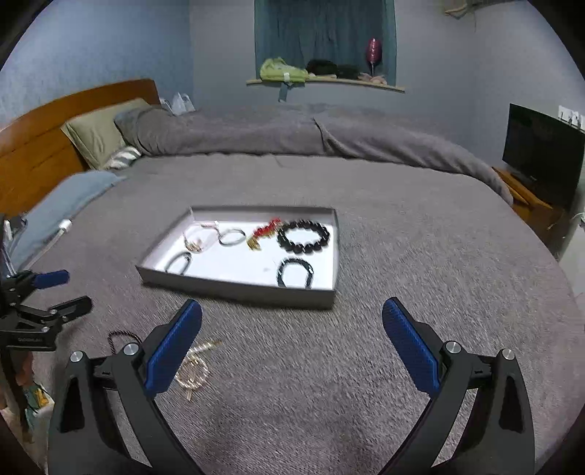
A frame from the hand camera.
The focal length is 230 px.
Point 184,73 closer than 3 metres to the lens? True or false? True
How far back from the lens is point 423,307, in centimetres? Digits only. 24.0
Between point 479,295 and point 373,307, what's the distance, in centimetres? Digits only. 17.9
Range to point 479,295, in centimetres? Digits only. 23.5
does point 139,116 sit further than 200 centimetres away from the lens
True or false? False
